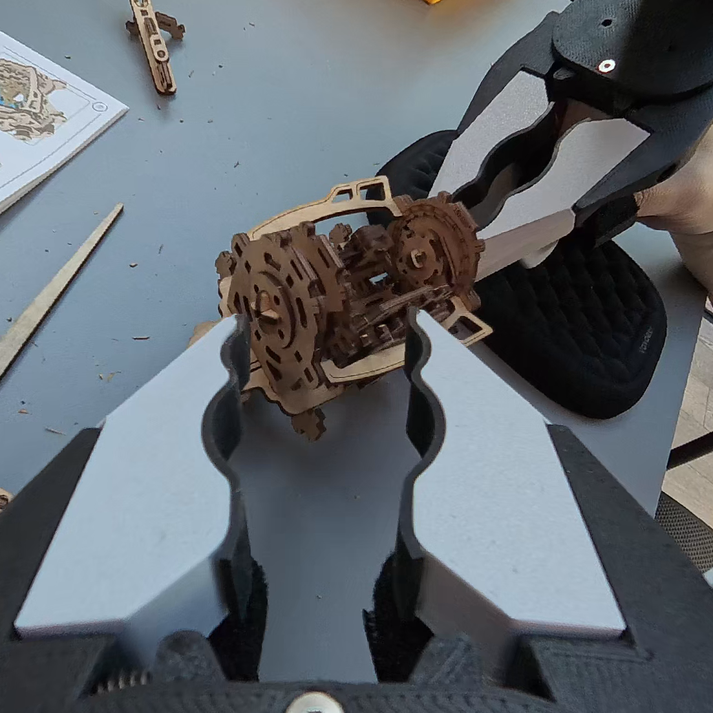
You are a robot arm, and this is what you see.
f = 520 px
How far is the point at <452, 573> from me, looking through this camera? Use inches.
The depth is 2.7in.
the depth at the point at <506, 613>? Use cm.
6.4cm.
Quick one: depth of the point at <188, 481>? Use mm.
Depth: 80mm.
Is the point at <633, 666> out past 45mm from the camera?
Yes
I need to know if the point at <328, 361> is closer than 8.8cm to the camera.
No
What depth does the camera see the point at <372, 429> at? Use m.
0.220m or so.
